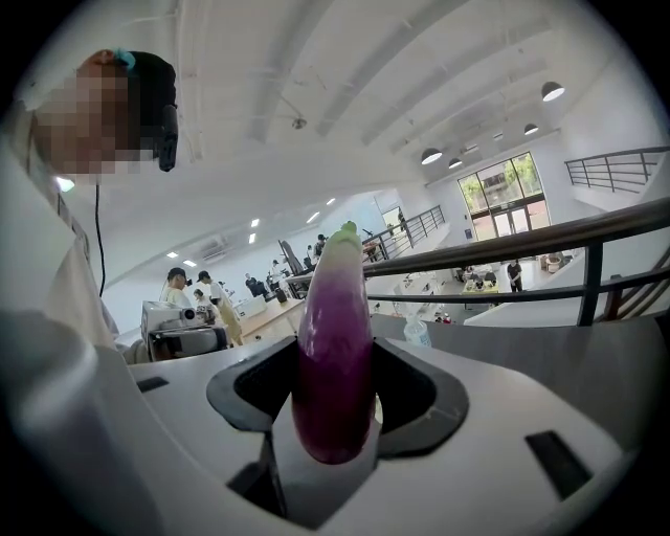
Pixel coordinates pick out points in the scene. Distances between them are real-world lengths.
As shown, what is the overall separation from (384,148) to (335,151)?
187.8cm

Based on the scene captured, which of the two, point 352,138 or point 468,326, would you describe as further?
point 352,138

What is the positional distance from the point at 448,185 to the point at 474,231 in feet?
7.568

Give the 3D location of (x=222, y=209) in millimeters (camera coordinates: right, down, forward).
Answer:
(-1915, -916, 2300)

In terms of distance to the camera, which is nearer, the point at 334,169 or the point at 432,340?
the point at 432,340

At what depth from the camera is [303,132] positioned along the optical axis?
2.759 meters

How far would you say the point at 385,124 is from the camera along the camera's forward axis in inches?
126.06

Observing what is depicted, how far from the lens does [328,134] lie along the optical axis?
3.154 m

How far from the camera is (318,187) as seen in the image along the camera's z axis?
330.2 cm

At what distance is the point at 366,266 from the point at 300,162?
3.165m

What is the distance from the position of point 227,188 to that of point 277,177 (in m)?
0.986

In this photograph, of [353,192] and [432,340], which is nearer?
[432,340]

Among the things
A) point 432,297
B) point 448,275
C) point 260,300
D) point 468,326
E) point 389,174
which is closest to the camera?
point 468,326

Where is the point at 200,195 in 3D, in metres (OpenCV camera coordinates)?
(-2.271, -1.157, 2.083)

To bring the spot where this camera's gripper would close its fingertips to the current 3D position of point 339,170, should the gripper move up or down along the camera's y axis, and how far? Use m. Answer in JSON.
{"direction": "up", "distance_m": 2.369}

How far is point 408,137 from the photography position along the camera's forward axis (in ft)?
12.627

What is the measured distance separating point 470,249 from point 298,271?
9.099 feet

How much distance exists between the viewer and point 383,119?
3.053 metres

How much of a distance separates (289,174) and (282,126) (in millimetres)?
955

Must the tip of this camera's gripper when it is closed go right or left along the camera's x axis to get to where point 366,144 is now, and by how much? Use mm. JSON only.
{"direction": "right", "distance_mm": 942}

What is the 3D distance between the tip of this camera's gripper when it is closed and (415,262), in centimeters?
72.0

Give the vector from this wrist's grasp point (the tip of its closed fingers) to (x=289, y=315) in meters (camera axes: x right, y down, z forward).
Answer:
(-0.543, 0.581, 1.727)

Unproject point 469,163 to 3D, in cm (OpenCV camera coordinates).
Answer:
(527.3, -390.4, 445.5)

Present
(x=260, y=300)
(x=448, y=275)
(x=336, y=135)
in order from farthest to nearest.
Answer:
(x=448, y=275) > (x=336, y=135) > (x=260, y=300)

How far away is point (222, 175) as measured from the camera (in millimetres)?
2255

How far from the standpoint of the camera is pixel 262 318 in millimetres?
1882

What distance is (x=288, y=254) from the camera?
9.848ft
